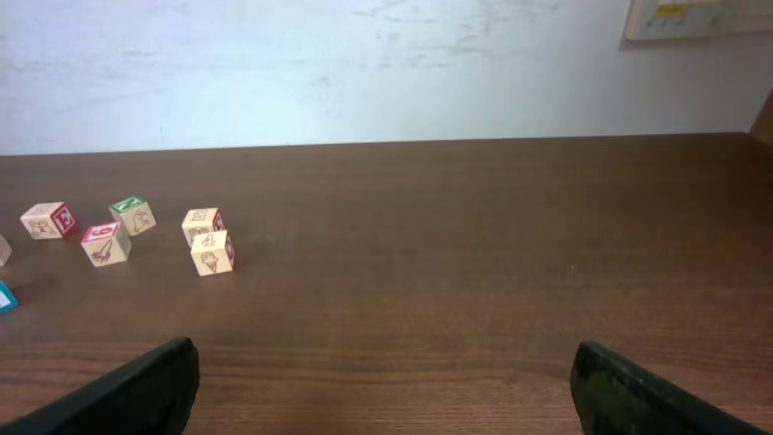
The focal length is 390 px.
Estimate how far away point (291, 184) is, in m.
0.521
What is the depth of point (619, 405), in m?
0.077
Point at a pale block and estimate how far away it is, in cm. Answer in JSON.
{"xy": [213, 254], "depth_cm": 36.2}
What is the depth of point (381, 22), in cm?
52.7
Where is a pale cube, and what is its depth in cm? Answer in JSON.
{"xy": [105, 242], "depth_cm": 37.9}
